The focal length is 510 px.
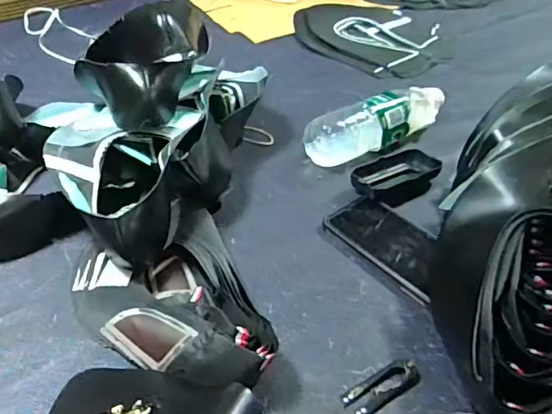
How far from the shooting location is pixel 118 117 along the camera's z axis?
0.564 m

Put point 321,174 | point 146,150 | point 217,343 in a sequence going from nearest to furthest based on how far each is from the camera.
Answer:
point 217,343
point 146,150
point 321,174

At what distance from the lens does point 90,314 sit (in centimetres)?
46.3

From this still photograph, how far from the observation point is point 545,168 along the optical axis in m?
0.477

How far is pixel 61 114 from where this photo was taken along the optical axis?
0.690m

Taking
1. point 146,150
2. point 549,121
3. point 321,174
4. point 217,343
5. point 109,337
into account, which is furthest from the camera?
point 321,174

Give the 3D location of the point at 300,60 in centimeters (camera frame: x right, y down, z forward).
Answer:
(4.1, -26.2, 90.7)

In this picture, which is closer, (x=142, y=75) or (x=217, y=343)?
(x=217, y=343)

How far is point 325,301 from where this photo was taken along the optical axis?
1.655 feet

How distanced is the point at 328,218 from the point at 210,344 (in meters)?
0.232

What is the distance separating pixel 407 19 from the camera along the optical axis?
1030 mm

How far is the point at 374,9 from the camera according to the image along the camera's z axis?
3.549 feet

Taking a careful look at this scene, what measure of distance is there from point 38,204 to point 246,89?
1.002ft

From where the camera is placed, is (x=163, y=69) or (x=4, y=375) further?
(x=163, y=69)

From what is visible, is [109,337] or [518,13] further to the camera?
[518,13]

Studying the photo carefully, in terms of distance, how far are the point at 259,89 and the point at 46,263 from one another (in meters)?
0.337

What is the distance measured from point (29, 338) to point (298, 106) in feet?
1.631

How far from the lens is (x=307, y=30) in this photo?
0.988m

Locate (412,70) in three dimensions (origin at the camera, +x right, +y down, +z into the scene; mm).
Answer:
(226, -232, 880)

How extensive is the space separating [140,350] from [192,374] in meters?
0.054

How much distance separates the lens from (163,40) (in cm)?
53.3

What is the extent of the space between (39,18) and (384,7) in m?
0.715

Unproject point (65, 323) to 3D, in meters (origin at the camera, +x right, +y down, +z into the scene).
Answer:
(-0.193, 0.107, 0.460)
